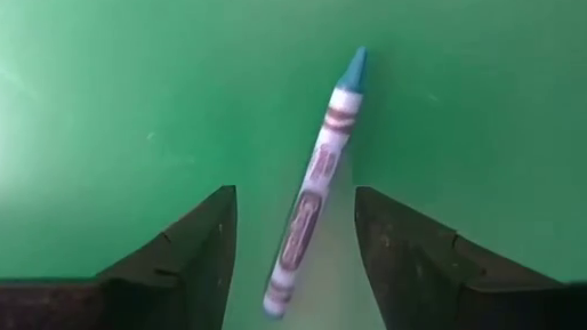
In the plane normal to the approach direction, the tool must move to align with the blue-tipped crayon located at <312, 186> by 0.004m to the right and 0.004m up.
